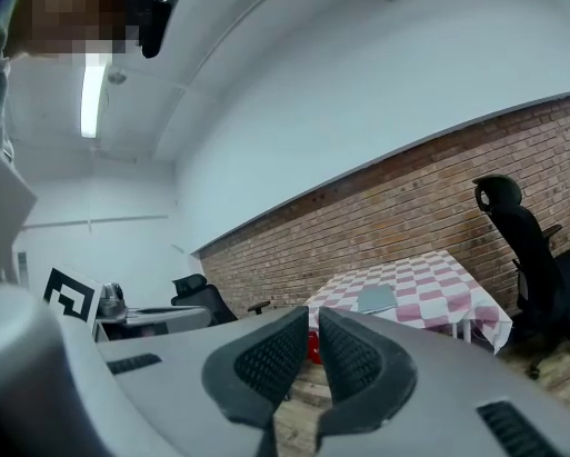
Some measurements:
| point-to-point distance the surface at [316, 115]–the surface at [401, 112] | 60 cm |
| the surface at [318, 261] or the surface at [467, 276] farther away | The surface at [318, 261] |
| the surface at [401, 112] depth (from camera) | 74 cm |
